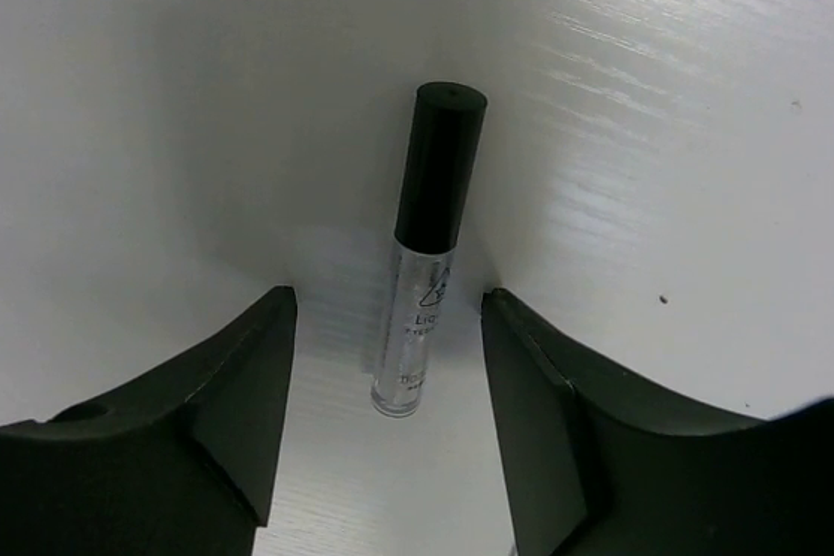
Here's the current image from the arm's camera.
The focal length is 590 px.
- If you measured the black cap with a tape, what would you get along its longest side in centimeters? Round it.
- about 4 cm
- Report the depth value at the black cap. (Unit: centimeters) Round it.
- about 11 cm
